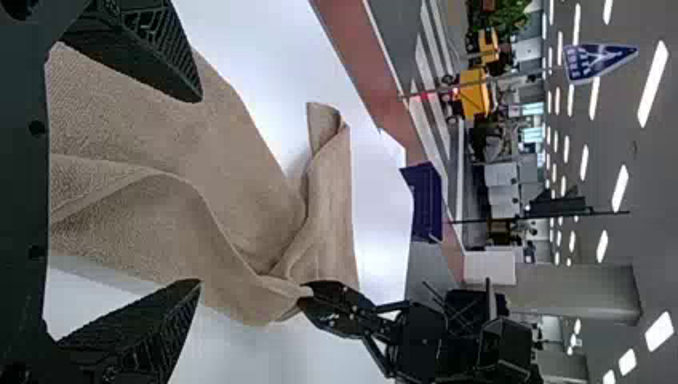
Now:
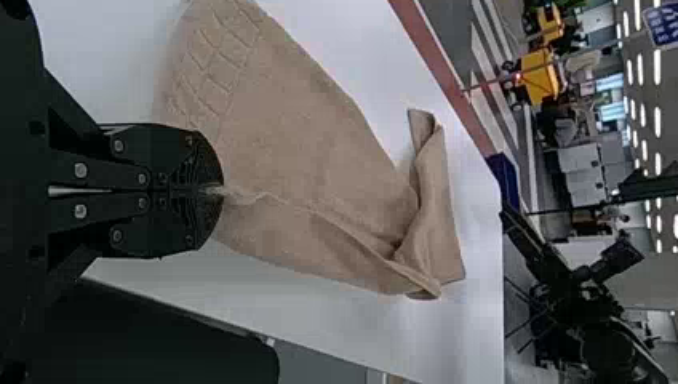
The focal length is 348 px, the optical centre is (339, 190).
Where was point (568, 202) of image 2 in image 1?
[488, 214]
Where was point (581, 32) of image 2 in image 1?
[514, 59]
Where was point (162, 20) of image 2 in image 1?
out of view
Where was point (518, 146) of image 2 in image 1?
[450, 157]
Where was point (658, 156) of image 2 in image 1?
[563, 179]
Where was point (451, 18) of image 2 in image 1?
[398, 24]
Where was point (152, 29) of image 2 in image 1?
out of view
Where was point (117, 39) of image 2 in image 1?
out of view
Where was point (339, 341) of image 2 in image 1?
out of view
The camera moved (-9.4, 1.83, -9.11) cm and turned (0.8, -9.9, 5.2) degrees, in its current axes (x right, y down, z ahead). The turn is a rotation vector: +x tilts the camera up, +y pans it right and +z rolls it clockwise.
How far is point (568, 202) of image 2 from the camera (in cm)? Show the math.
Same point in image 1: (488, 214)
Lens distortion: small
Without the rotation = (488, 214) rotated by (-0.8, 9.9, -5.2) degrees = (568, 204)
Parallax in y = 204 − 202 = 2 px, too small to triangulate
Depth by eye ≈ 824.1 cm
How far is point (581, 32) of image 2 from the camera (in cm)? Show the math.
Same point in image 1: (514, 59)
Lens distortion: small
Without the rotation = (514, 59) rotated by (-0.8, 9.9, -5.2) degrees = (582, 31)
Parallax in x = 582 − 581 = 1 px, too small to triangulate
Depth by eye ≈ 793.2 cm
